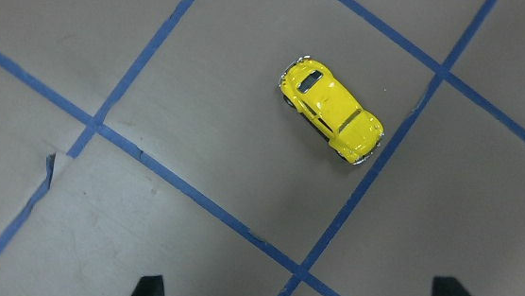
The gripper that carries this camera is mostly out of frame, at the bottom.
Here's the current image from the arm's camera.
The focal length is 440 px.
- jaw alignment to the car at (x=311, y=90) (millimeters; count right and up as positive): [32, 66]
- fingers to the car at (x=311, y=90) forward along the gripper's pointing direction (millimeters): 245
